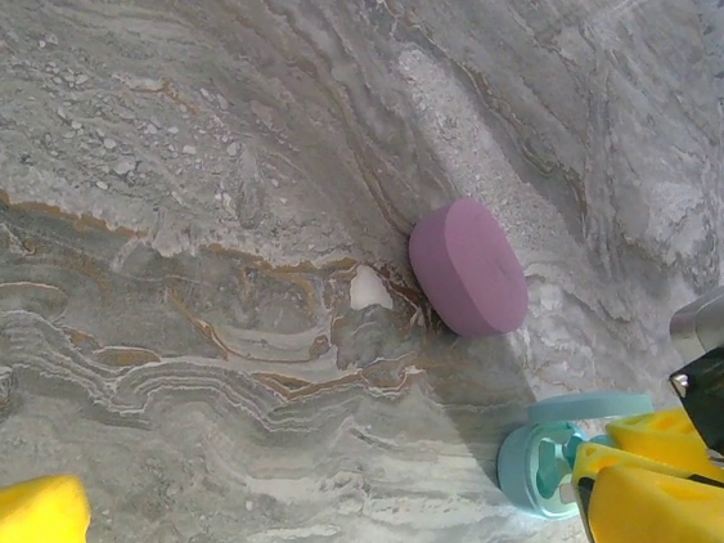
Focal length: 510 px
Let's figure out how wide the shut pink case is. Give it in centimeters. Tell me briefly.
The breadth of the shut pink case is about 4.2 cm.
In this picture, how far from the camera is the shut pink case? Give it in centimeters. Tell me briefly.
From where the picture was taken, the shut pink case is about 19.5 cm away.
